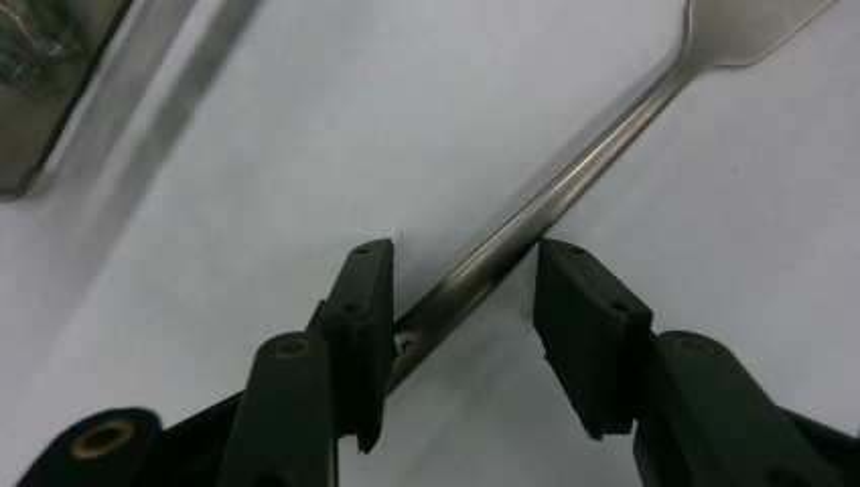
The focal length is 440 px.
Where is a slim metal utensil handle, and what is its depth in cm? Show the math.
Position in the image: (428, 321)
Edges: (400, 350), (686, 57)
Size in the image = √((686 - 400)² + (350 - 57)²) = 409 px
Physical size ≈ 9.7 cm
Depth = focal length · physical size / size in the image = 440 · 9.7 / 409 = 10.4 cm
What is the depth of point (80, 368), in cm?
12.0
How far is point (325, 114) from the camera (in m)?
0.106
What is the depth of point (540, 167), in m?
0.105
